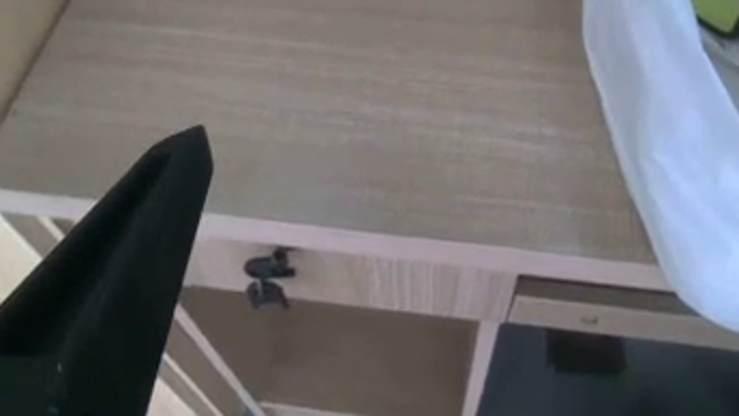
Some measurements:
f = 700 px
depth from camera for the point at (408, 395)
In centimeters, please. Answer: about 92.7 centimetres
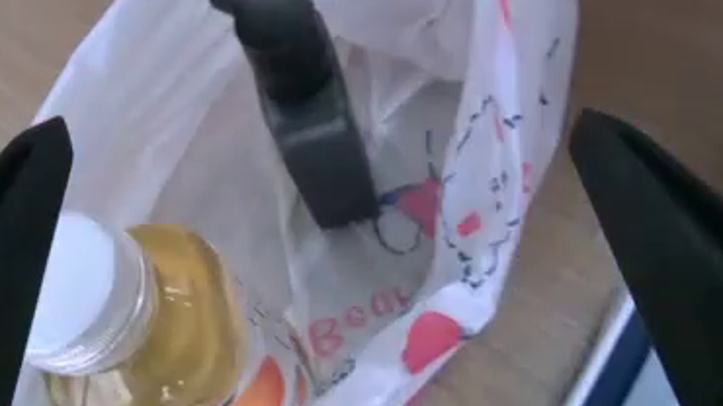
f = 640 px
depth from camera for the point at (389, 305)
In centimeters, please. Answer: about 30.6 centimetres
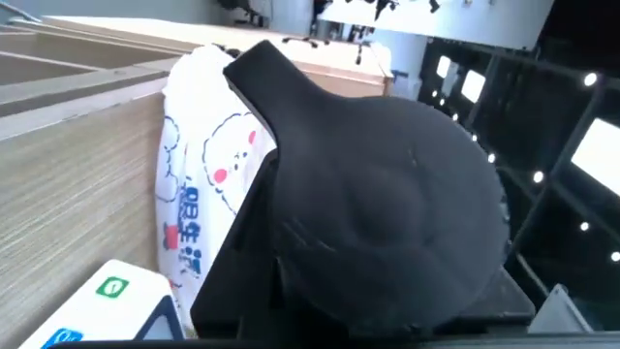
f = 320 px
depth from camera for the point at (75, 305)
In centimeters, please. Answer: about 21.4 centimetres
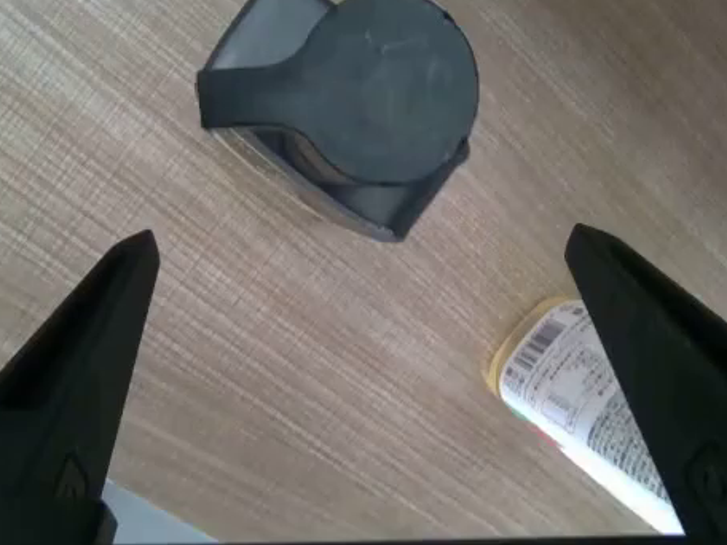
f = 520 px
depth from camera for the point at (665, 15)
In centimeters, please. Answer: about 24.9 centimetres
